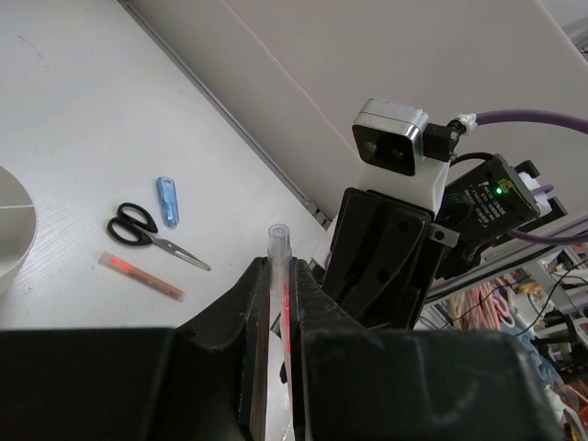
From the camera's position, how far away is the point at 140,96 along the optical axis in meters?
0.64

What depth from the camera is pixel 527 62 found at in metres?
0.60

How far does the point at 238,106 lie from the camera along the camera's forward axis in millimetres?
825

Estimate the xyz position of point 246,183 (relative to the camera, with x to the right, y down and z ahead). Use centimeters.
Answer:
(-9.9, -8.4, 71.3)

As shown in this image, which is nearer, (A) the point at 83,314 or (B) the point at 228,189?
(A) the point at 83,314

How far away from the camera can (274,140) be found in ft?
2.74

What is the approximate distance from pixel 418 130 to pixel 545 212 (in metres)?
0.38

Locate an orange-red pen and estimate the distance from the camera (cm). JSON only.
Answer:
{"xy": [142, 276], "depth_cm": 46.3}

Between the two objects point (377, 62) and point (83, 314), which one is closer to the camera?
point (83, 314)

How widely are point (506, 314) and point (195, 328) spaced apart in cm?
132.9

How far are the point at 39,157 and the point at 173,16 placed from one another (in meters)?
0.49

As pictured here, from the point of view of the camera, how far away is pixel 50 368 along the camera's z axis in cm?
3.3

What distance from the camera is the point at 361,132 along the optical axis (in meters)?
0.22

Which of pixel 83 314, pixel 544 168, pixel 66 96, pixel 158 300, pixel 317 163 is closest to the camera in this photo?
pixel 83 314

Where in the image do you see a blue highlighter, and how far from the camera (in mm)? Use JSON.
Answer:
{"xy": [166, 200], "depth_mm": 545}

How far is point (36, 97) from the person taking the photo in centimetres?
49.7

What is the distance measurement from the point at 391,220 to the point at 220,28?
2.337 ft

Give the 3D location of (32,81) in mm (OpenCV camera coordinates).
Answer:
(-377, -206, 507)

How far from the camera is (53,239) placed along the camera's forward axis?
16.55 inches
